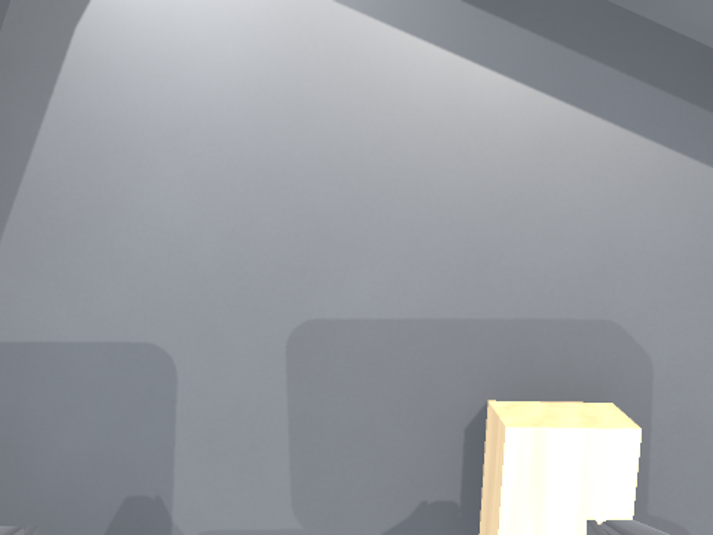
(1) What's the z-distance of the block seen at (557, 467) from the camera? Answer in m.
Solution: 0.154
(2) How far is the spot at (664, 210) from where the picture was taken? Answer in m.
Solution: 0.161
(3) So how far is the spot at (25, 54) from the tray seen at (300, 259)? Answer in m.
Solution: 0.066
